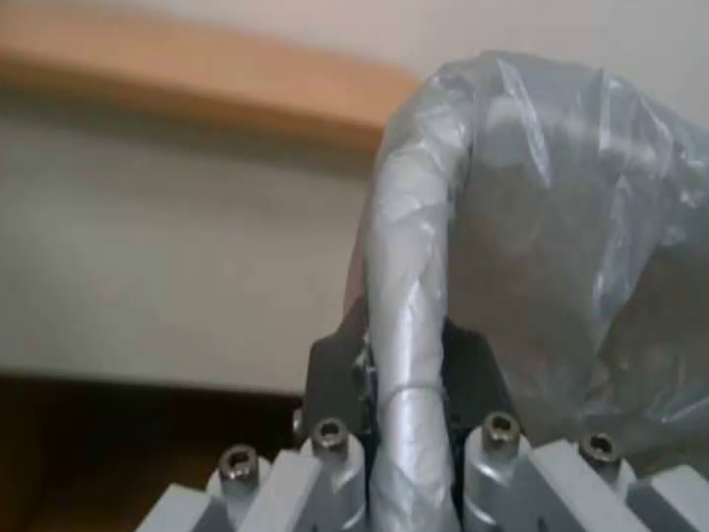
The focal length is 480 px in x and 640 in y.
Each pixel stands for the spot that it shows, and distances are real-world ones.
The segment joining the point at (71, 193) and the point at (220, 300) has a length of 10.8cm.
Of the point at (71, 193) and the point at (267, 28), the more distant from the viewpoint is the point at (267, 28).
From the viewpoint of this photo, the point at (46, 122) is 28.9cm away.
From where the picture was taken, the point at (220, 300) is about 34.4cm away.
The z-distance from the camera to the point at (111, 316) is 33.4cm.
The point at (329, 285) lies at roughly 35.2cm from the camera.
